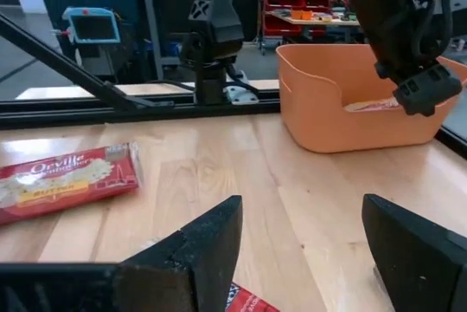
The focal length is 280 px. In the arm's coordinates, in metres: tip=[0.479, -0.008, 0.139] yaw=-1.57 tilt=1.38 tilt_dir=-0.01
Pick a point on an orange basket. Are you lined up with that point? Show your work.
Orange basket: pixel (326, 86)
Where the gripper would land, going straight down: below the picture
Gap right in the picture ~ 0.053 m
Gap up in the picture ~ 0.246 m
Picture right, in the arm's axes = (cos(yaw), sin(yaw)) = (cos(-1.57), sin(-1.57)) = (0.001, -1.000)
Picture up, in the arm's axes = (-sin(yaw), cos(yaw)) = (1.000, 0.001)
Move = gap right * picture right + gap up * picture up = 0.053 * (0.001, -1.000) + 0.246 * (1.000, 0.001) = (0.246, -0.053) m
Target = tip + move = (0.479, -0.008) + (0.246, -0.053) = (0.725, -0.061) m
Length of the move = sqrt(0.246**2 + (-0.053)**2) = 0.252 m
Lined up (within 0.02 m)? 0.252 >= 0.02, so no
